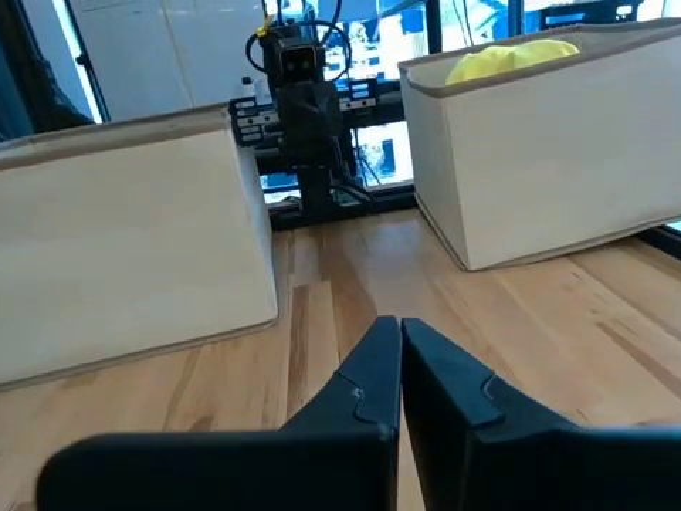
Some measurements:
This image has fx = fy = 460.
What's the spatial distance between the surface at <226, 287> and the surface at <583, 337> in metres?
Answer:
~0.334 m
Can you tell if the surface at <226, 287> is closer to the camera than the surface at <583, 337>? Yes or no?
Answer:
no
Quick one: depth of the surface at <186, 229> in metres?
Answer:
~0.438 m
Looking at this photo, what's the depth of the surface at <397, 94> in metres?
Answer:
~0.656 m
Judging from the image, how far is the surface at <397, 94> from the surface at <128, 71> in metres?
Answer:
~3.344 m
